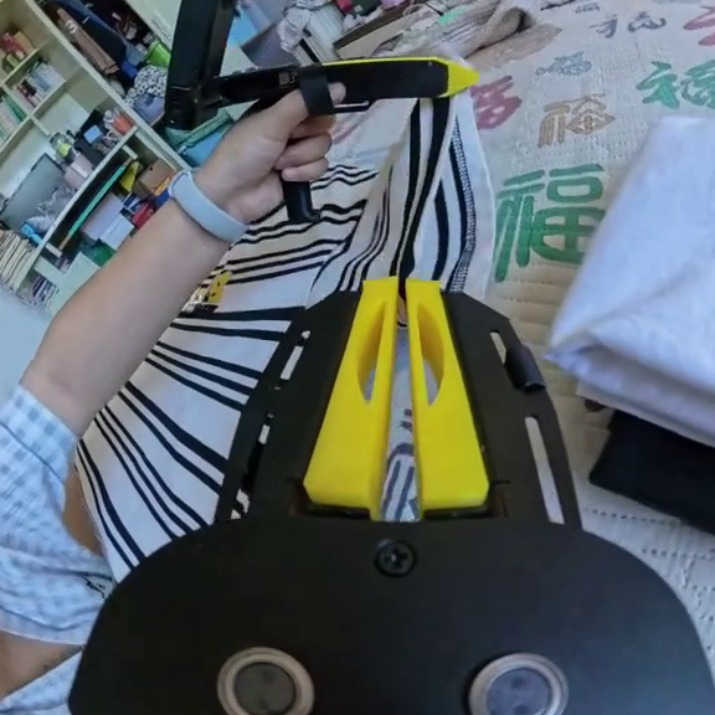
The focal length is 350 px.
- nearer to lens (the point at (458, 338) / the point at (345, 165)): The point at (458, 338)
- camera-to-point at (153, 165) distance: 1648 mm
- the point at (569, 157) camera depth: 215 mm
- the point at (689, 358)–the point at (569, 157) distance: 218 mm
- Distance (the point at (345, 165), the point at (153, 165)): 1862 mm
- depth at the point at (107, 164): 1532 mm
- range to the point at (677, 333): 87 mm
